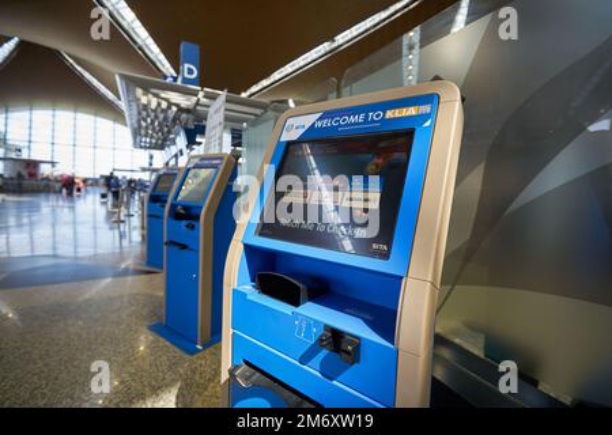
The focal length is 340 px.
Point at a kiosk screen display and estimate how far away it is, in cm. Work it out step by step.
Pixel: (340, 193)
Edge pixels: (257, 230), (407, 163)
Span in pixels = sqrt((407 - 257)**2 + (230 - 163)**2) = 164 px
Real span ~ 43.1 cm
Depth = focal length * real span / span in pixels = 340 * 43.1 / 164 = 89.4 cm
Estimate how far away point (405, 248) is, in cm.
74.0
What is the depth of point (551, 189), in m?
1.300
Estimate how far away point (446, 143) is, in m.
0.750
